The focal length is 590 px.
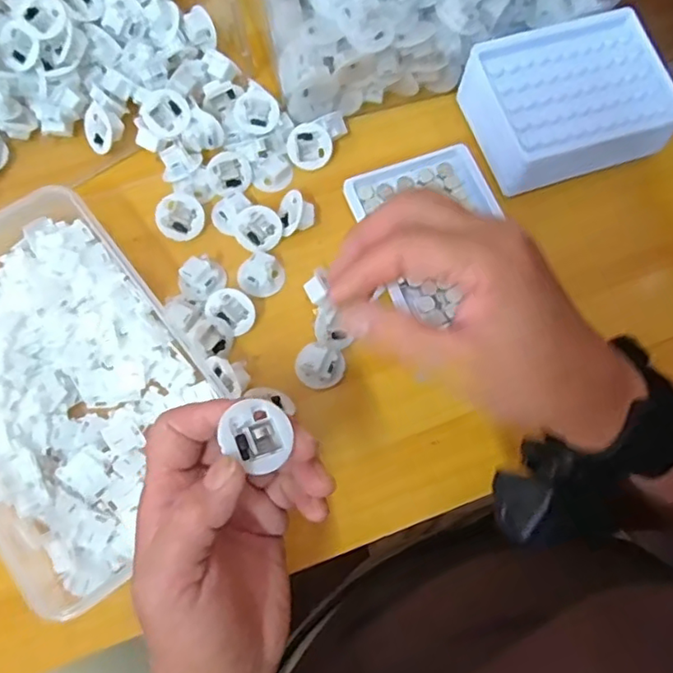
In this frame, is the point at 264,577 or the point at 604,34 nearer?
the point at 264,577

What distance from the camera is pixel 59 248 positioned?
0.394 meters

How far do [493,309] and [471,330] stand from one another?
13 mm

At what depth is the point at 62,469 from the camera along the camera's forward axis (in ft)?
1.168

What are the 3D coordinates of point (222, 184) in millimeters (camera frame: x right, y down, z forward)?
(-84, -111, 435)

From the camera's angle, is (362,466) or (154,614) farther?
(362,466)

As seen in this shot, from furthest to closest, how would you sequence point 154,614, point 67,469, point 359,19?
point 359,19 > point 67,469 > point 154,614

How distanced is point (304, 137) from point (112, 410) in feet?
0.773

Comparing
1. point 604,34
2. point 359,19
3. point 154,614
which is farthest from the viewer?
point 604,34

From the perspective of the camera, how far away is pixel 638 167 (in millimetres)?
475

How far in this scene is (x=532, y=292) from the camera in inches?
8.91

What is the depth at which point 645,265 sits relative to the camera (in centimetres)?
48.4

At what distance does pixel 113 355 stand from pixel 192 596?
19.7 cm

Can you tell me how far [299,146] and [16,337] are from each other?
23.5 centimetres

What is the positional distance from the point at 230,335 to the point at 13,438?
5.66 inches

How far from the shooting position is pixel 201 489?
0.773 ft

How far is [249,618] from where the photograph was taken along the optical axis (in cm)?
25.1

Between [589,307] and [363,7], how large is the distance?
0.306 meters

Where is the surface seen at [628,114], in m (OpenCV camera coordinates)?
(0.207, -0.158, 0.425)

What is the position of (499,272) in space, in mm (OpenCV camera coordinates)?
(62, -24, 227)

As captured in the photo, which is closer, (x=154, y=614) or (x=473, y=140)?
(x=154, y=614)

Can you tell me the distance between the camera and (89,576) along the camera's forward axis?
1.101 feet

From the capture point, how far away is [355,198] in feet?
1.389
